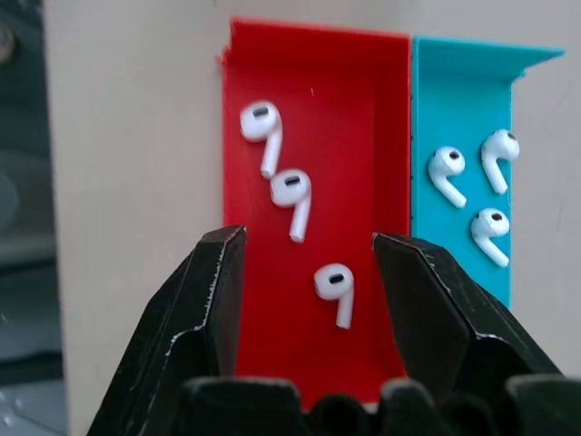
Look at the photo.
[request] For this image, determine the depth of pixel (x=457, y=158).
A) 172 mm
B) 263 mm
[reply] A) 172 mm
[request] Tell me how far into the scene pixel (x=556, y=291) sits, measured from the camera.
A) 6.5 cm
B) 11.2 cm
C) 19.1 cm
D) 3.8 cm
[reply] C) 19.1 cm
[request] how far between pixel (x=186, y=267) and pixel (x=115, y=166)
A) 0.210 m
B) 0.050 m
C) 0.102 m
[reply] C) 0.102 m
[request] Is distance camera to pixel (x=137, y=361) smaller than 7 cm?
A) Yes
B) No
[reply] A) Yes
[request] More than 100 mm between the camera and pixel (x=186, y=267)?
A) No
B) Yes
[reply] A) No
